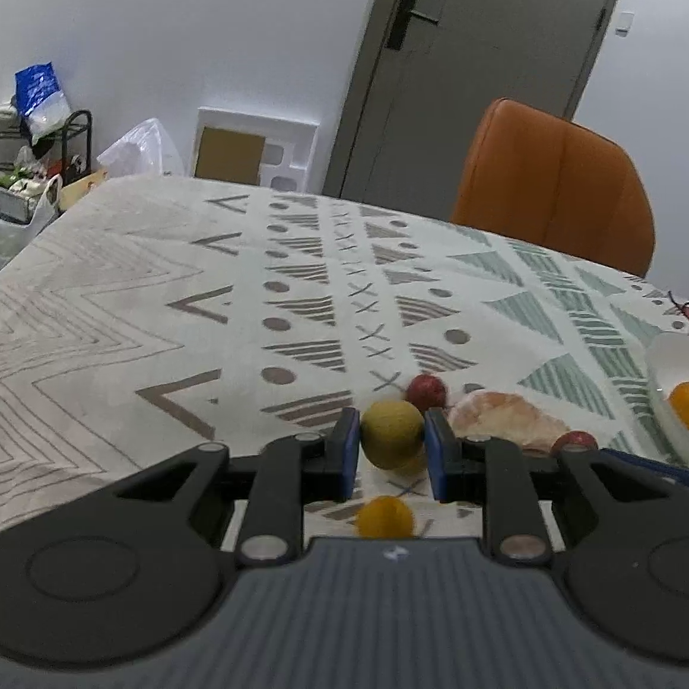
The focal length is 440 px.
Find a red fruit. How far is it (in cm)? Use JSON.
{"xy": [427, 393], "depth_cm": 23.8}
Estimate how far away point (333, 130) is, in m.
1.524
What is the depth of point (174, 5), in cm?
114.2
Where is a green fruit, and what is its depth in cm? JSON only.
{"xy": [391, 425], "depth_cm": 13.4}
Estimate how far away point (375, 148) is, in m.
1.584
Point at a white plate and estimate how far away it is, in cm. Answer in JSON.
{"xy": [678, 358], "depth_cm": 34.2}
